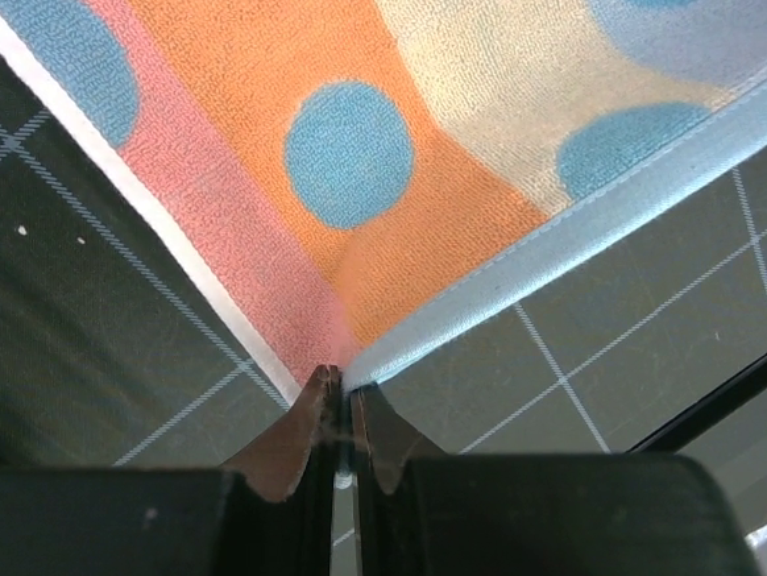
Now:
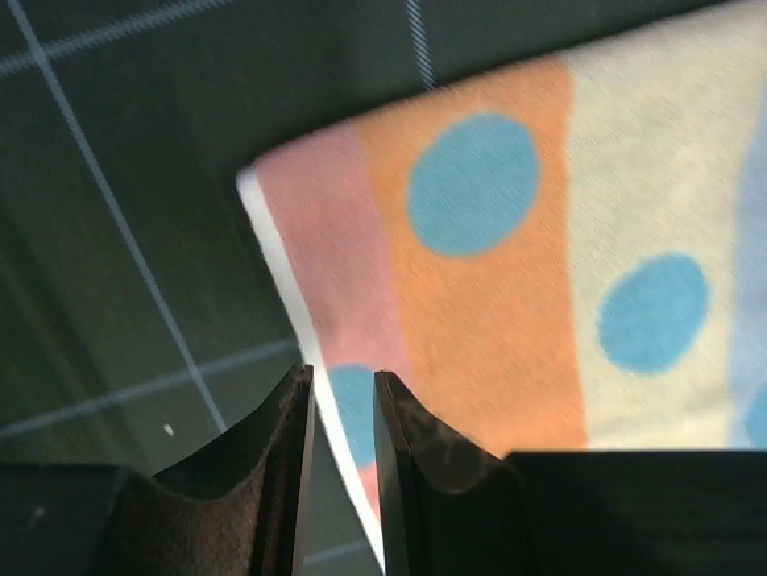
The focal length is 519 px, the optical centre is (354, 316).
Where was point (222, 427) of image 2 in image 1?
[79, 208]
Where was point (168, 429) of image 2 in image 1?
[21, 230]
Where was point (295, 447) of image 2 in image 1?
on the gripper
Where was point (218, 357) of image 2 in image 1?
[27, 113]
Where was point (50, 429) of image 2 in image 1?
out of view
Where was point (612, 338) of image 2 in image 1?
out of view
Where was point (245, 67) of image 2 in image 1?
out of view
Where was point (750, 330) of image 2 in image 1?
out of view
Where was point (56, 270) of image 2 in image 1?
out of view
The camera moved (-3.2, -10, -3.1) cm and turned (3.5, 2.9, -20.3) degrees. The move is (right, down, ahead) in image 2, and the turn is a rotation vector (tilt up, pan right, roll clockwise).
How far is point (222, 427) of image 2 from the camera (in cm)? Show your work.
Match in image 1: (79, 208)
Lens distortion: small
Corrected for the turn = (79, 208) rotated by (-3.5, -2.9, 20.3) degrees = (100, 144)
Shift in y = 144 − 427 = -283 px
Pixels from centre = 144 − 316 = -172 px
Depth = (focal length × move down − pixels from centre × move ahead) / shift = (519 × (-10) − (-172) × (-3.1)) / (-283) = (-5190 − 533.2) / (-283) = -5723.2 / (-283) = 20.2 cm
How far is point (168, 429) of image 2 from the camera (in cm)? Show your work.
Match in image 1: (21, 230)
Lens distortion: small
Corrected for the turn = (21, 230) rotated by (-3.5, -2.9, 20.3) degrees = (35, 143)
Shift in y = 143 − 429 = -286 px
Pixels from centre = 143 − 316 = -173 px
Depth = (focal length × move down − pixels from centre × move ahead) / shift = (519 × (-10) − (-173) × (-3.1)) / (-286) = (-5190 − 536.3) / (-286) = -5726.3 / (-286) = 20.0 cm
